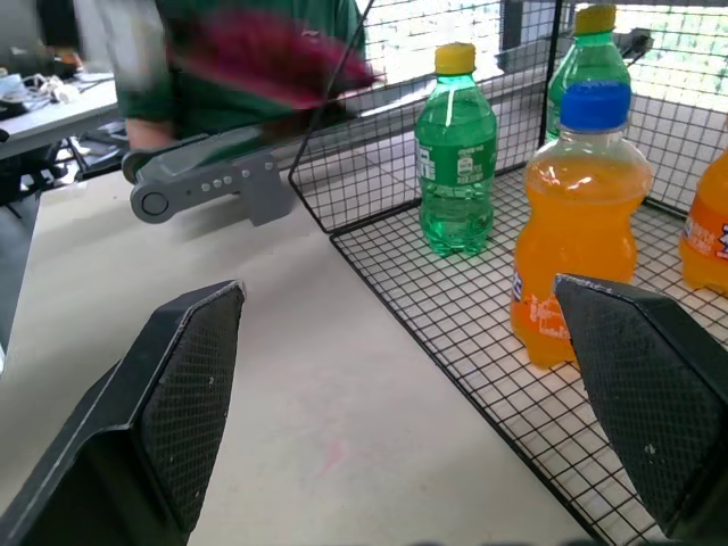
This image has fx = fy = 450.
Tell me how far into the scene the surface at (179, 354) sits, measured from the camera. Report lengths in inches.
~2.7 inches

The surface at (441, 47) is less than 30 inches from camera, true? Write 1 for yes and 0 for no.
1

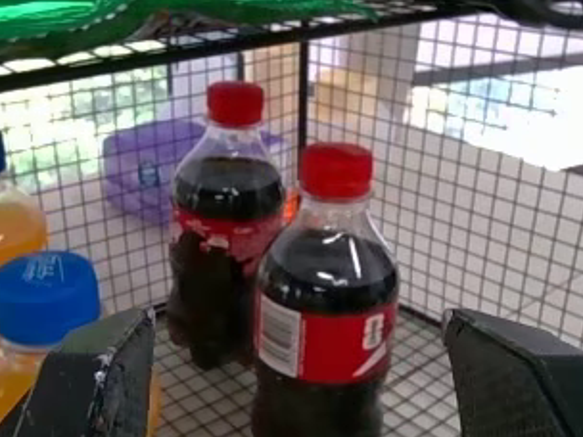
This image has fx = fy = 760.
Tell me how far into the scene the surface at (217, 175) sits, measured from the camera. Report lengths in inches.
~14.0 inches

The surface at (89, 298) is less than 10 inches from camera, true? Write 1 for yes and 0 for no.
1

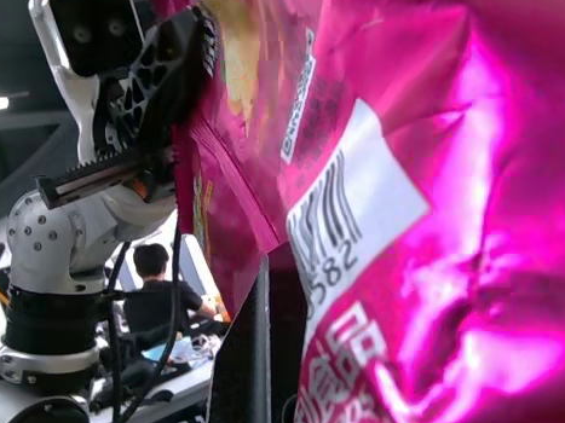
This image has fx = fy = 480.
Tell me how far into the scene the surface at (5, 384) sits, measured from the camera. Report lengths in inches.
~11.7 inches

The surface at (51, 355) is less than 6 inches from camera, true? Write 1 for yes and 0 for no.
0

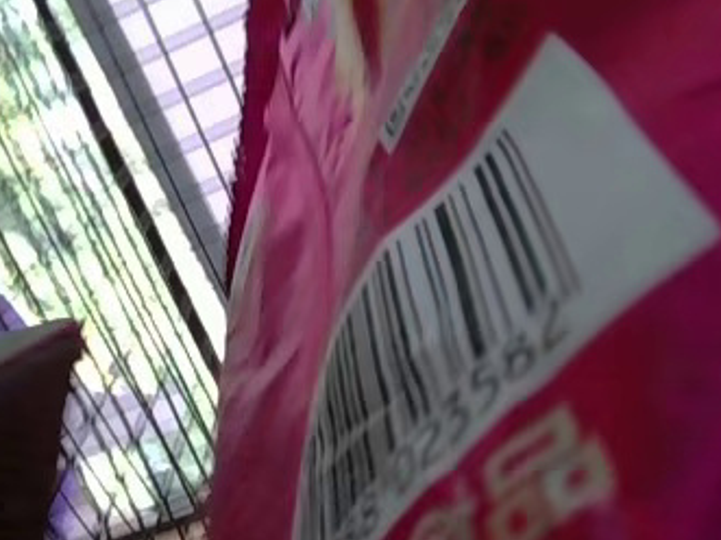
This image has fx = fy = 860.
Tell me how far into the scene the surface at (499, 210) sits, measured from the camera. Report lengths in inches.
~2.6 inches

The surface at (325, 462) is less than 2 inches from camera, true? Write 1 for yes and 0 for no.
0

